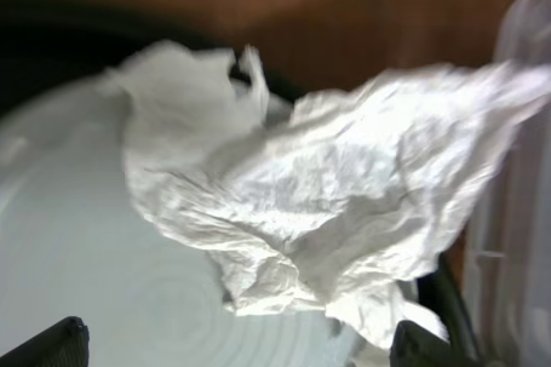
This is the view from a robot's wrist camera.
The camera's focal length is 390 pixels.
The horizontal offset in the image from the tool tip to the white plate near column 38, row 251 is 0.083 m to the left.
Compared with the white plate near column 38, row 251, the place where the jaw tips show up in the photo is lower.
